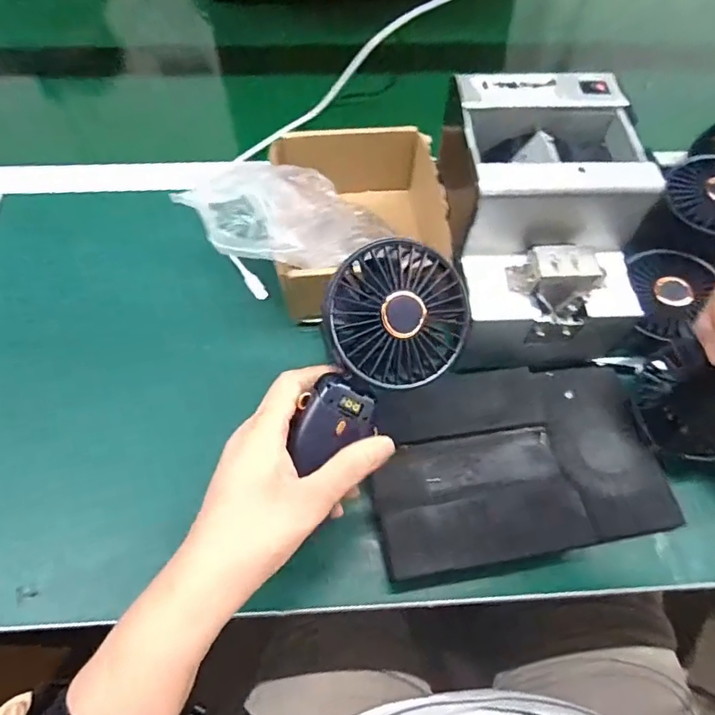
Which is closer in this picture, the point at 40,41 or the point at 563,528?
the point at 563,528

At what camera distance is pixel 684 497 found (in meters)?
0.384

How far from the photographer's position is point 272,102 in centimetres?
89.1

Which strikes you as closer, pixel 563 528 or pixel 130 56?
pixel 563 528

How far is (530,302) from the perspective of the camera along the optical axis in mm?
376

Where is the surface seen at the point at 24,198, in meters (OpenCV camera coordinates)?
(-0.339, -0.162, 0.525)

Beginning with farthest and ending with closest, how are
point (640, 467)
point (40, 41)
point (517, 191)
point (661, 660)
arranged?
point (40, 41), point (661, 660), point (640, 467), point (517, 191)

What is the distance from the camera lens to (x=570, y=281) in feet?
1.178

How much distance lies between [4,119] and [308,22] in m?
0.687

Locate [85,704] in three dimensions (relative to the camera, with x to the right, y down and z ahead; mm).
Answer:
(-125, 160, 238)

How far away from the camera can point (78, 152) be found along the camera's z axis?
45.54 inches

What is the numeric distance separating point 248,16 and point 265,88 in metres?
0.109

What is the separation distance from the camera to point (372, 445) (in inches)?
11.29

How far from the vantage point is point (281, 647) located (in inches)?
20.33

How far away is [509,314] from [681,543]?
20.4 cm

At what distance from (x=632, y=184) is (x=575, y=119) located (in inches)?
3.63

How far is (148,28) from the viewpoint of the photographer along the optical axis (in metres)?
0.923

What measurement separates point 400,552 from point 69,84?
1.157 meters

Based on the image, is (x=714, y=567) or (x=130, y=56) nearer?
(x=714, y=567)

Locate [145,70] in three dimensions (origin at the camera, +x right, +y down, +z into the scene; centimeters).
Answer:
(-42.0, -57.0, 102.6)

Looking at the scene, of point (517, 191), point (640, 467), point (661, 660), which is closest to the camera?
point (517, 191)

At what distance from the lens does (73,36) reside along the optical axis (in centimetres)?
94.8

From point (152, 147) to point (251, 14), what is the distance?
0.497 metres
